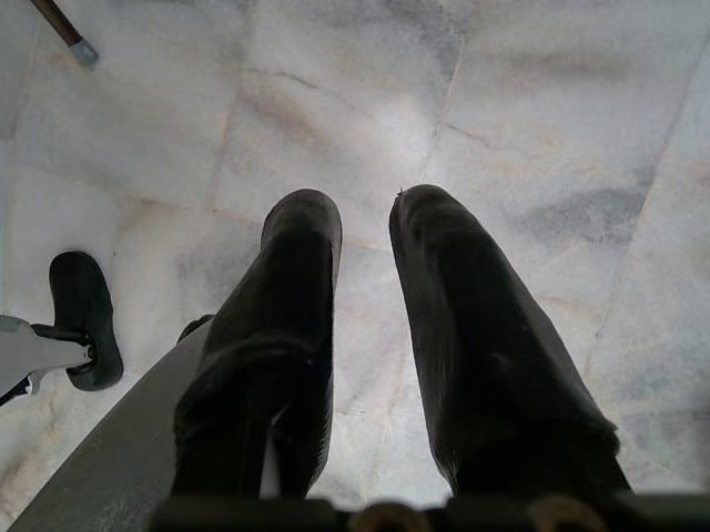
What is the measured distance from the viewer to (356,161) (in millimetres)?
622

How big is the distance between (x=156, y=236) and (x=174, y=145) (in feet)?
0.423

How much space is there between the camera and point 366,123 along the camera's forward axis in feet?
2.029

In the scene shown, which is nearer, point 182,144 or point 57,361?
point 57,361

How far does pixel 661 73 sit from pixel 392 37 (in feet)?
1.281

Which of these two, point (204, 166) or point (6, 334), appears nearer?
point (6, 334)

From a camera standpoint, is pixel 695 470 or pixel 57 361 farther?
pixel 695 470

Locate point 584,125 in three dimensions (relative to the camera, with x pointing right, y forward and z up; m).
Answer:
(0.329, 0.633, 0.189)

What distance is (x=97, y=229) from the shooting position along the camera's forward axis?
619 mm

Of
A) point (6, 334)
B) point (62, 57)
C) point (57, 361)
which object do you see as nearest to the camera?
point (6, 334)

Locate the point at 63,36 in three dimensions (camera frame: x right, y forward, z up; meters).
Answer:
(-0.366, 0.558, 0.280)

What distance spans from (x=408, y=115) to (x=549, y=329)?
0.574 meters

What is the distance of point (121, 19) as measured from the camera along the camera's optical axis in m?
0.598

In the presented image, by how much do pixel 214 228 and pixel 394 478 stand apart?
1.482ft

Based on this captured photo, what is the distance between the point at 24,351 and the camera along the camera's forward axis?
45.6 cm

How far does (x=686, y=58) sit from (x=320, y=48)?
52.1 cm

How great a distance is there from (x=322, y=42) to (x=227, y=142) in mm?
189

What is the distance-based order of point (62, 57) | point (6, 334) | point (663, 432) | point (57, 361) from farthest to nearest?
point (663, 432), point (62, 57), point (57, 361), point (6, 334)

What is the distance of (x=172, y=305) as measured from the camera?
630 millimetres

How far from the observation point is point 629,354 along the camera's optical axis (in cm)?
66.5

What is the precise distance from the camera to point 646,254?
0.652m

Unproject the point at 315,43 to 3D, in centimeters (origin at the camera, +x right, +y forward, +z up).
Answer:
(-5.3, 60.9, 29.5)

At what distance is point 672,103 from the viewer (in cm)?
63.5
